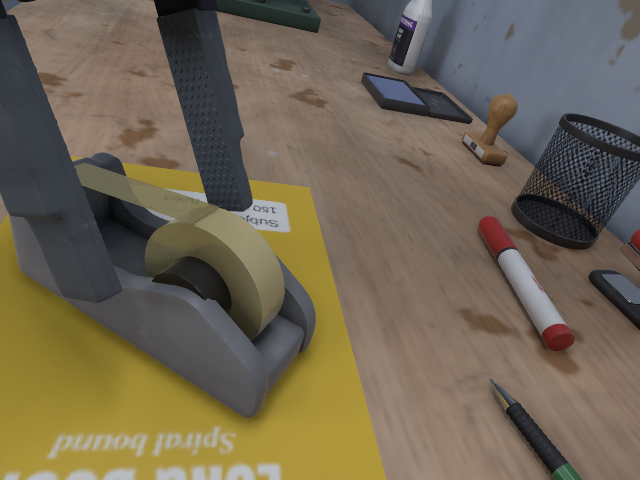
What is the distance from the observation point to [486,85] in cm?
68.9

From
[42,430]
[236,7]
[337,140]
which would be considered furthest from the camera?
[236,7]

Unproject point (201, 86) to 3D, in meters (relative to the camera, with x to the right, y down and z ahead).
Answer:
(-0.057, -0.074, 0.217)

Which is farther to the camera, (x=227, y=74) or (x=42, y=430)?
(x=227, y=74)

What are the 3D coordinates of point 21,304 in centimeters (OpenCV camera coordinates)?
(-14.7, 3.2, 22.2)

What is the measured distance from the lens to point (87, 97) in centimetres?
42.7

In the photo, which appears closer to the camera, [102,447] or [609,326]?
[102,447]

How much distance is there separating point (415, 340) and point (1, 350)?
210 mm

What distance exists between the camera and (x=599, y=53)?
1.638 feet

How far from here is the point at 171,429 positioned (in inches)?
7.48

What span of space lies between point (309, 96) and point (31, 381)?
0.476m

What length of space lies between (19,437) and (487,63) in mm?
726

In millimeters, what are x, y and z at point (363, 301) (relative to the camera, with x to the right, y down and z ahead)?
(28, 39, 285)

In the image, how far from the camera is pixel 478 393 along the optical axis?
0.247 metres

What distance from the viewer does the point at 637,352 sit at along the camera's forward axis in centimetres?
31.1

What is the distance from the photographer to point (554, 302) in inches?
13.22

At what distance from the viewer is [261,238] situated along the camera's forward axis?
0.650 ft

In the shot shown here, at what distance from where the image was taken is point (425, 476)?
200mm

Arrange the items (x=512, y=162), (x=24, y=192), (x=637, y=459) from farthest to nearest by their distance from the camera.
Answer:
(x=512, y=162), (x=637, y=459), (x=24, y=192)

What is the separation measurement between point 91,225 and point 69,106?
0.303 m

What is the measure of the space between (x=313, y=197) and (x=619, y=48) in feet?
1.234

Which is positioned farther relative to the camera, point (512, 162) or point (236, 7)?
point (236, 7)

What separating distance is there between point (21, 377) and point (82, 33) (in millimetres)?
526
